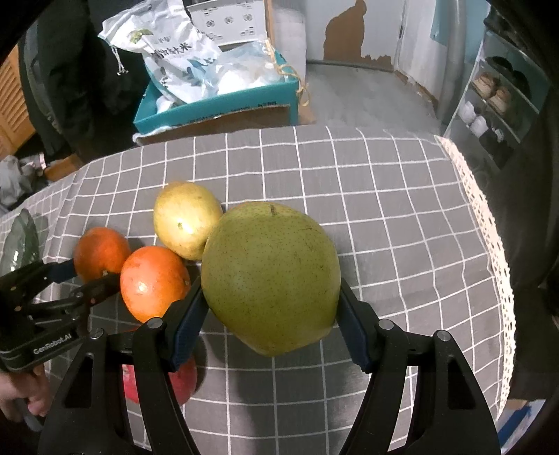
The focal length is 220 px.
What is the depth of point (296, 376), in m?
0.14
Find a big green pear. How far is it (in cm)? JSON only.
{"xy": [270, 266], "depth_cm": 8.4}
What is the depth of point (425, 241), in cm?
17.9
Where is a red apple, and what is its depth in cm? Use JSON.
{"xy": [183, 381], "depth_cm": 11.2}
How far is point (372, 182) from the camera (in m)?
0.21
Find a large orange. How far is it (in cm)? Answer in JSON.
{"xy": [154, 275], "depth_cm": 13.2}
